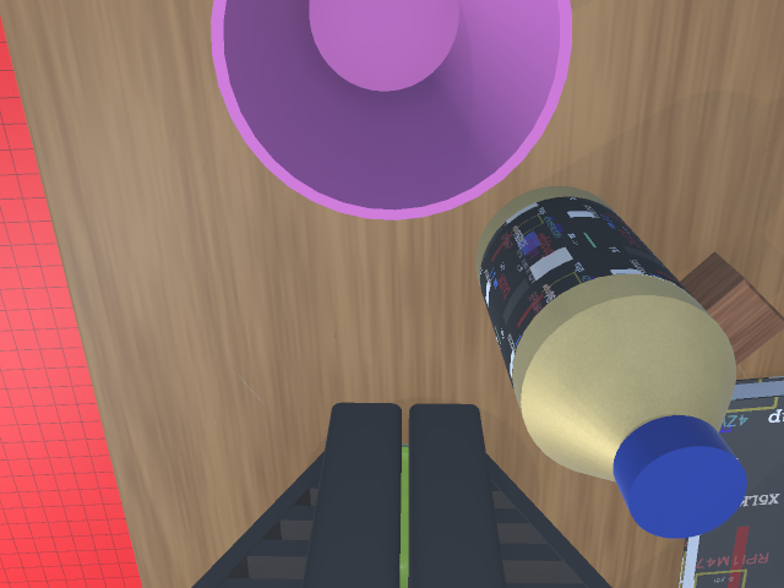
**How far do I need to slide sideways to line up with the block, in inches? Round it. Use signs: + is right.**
5

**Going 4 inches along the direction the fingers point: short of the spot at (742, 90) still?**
Yes

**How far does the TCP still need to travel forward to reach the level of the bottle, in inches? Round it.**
4

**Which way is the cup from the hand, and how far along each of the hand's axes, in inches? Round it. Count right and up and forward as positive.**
[0, 0, 8]

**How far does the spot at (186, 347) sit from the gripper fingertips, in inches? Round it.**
10

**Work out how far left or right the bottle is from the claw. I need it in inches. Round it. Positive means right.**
2

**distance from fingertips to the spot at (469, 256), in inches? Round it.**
9

